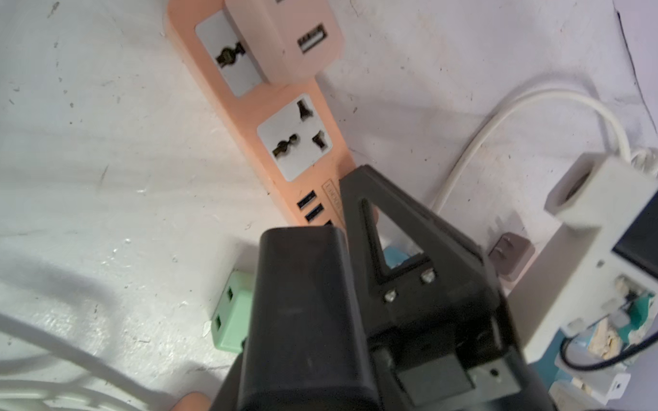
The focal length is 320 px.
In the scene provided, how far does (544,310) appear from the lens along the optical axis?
14.5 centimetres

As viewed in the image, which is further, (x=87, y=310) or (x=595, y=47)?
(x=595, y=47)

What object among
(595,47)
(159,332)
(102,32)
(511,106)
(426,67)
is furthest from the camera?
(595,47)

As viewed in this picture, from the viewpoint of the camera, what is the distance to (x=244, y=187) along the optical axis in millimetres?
197

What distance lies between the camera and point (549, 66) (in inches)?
11.91

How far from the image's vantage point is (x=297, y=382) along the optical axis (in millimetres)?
68

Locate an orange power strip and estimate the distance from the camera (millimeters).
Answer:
(257, 105), 157 millimeters

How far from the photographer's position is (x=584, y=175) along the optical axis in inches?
5.72

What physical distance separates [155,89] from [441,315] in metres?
0.173

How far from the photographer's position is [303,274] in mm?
88

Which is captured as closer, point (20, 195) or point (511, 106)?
point (20, 195)

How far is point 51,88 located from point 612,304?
0.260 metres

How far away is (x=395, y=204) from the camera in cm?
16.9

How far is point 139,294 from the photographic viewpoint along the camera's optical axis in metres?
0.185

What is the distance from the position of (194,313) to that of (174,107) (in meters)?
0.117

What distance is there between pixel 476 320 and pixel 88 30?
21.6cm

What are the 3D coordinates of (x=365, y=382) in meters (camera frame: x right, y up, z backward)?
(0.007, -0.035, -0.070)

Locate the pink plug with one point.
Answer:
[284, 13]

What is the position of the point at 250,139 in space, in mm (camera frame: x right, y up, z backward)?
(-40, 31, -160)
